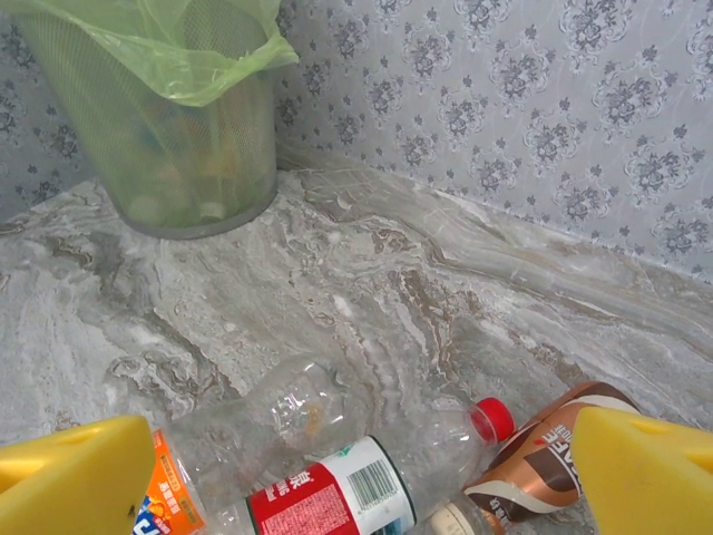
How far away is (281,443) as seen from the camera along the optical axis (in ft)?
1.012

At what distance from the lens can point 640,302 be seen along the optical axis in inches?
18.25

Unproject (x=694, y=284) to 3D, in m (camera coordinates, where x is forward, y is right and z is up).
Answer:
(0.486, 0.380, -0.019)

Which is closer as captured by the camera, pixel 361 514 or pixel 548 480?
pixel 361 514

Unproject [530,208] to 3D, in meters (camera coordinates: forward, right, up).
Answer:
(0.580, 0.231, 0.079)

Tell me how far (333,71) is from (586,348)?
1.588ft

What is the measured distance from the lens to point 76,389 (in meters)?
0.375

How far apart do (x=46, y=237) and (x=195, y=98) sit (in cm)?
29.8

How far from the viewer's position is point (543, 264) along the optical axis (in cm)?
50.5

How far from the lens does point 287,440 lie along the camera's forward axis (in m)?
0.311

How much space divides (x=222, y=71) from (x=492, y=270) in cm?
34.6

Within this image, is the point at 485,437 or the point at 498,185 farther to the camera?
the point at 498,185

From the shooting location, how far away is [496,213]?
57.5cm

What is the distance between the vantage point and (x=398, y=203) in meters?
0.586

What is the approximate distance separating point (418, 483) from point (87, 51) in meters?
0.434

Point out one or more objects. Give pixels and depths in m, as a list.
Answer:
- red-label bottle (329, 490): 0.264 m
- orange-label bottle (167, 501): 0.255 m
- brown bottle (546, 446): 0.292 m

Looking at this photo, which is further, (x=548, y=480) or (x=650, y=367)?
(x=650, y=367)

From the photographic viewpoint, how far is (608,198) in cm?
51.8
